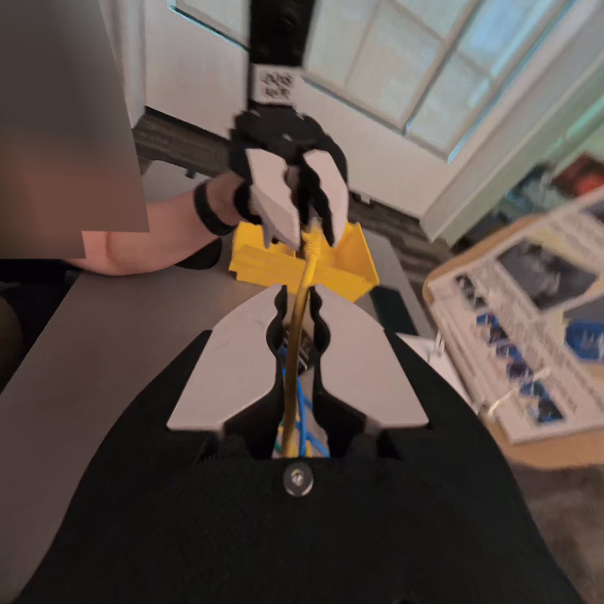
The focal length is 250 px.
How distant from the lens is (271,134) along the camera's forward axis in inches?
7.96

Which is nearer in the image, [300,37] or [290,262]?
[300,37]

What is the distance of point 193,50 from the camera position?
2.044 metres

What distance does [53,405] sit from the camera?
0.927 ft

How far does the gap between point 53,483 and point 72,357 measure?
13.7cm

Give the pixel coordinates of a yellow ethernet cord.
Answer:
(295, 330)

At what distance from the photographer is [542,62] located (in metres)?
2.356

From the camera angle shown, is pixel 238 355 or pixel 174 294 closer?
pixel 238 355

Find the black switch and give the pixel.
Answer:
(305, 351)

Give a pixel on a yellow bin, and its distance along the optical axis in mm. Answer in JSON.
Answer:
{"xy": [353, 261], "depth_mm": 626}

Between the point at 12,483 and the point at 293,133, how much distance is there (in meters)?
0.408

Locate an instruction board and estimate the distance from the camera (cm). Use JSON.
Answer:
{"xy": [522, 327], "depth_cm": 37.9}

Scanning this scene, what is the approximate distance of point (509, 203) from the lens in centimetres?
323.8

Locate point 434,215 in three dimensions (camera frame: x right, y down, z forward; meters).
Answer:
(1.741, -1.130, 3.327)

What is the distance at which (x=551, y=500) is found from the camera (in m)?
1.424

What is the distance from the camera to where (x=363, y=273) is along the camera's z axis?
0.573m

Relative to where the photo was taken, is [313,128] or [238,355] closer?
[238,355]

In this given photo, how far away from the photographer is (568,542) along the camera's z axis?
4.250ft

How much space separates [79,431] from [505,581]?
37.8 cm

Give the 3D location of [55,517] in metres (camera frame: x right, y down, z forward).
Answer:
(-0.229, 0.200, 0.235)

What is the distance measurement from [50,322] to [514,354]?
2.121ft

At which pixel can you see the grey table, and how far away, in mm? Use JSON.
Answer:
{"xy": [131, 327], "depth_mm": 370}
